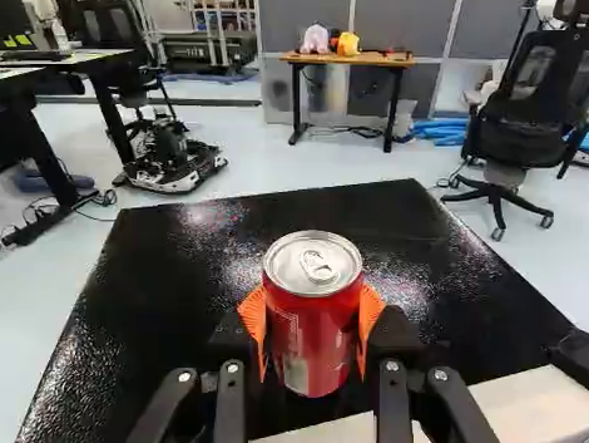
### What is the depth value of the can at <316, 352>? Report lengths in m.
Approximately 0.167 m.

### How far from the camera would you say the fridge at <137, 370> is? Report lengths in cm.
Roughly 23.8 cm from the viewpoint.

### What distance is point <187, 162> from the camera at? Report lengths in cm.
I'd say 216.1 cm.

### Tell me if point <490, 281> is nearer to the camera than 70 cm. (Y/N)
Y

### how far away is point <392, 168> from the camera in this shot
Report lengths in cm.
Point <392, 168> sits about 240.9 cm away.

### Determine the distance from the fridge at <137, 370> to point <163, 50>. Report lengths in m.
5.669 m

